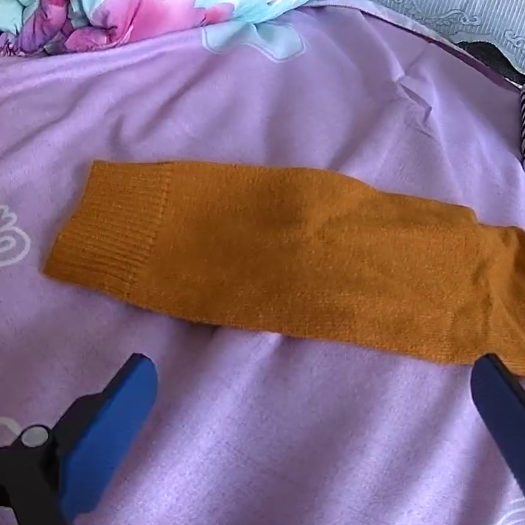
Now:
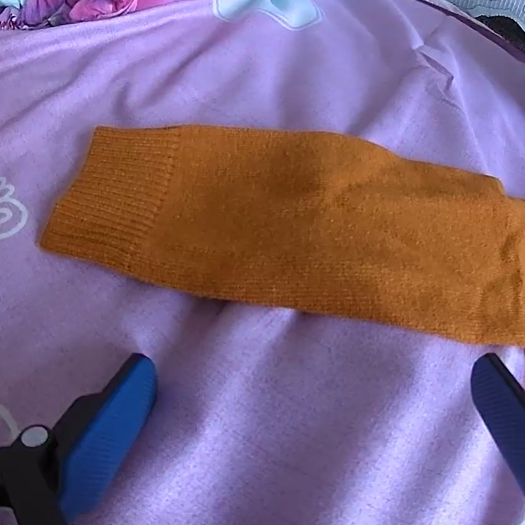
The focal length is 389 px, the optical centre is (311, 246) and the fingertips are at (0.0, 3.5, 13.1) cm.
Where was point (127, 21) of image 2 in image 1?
[120, 53]
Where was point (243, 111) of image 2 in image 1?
[231, 145]
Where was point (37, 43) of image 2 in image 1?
[34, 72]
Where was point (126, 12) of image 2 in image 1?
[119, 44]
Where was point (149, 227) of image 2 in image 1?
[145, 257]
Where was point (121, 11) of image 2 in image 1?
[115, 43]
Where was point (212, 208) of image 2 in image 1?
[203, 240]
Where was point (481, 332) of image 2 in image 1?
[451, 353]
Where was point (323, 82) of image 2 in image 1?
[306, 116]
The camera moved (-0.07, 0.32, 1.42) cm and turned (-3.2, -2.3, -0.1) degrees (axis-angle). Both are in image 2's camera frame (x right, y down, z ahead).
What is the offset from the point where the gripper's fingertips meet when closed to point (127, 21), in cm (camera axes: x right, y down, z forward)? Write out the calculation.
Match in image 1: (120, 53)
Lens distortion: too large to triangulate
Depth ~ 22.1 cm
Right of the camera ~ -13.2 cm
Down from the camera ~ -16.1 cm
From the fingertips = (right, down, depth) - fingertips = (-13.2, -16.1, 22.1) - (0.0, 3.5, 13.1) = (-13.2, -19.6, 9.0) cm
Between the fingers? no
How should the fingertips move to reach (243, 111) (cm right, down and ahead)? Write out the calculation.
Match in image 1: (231, 145)
Lens distortion: too large to triangulate
Depth ~ 20.3 cm
Right of the camera ~ -3.8 cm
Down from the camera ~ -7.5 cm
From the fingertips = (right, down, depth) - fingertips = (-3.8, -7.5, 20.3) - (0.0, 3.5, 13.1) = (-3.8, -11.0, 7.2) cm
Between the fingers? no
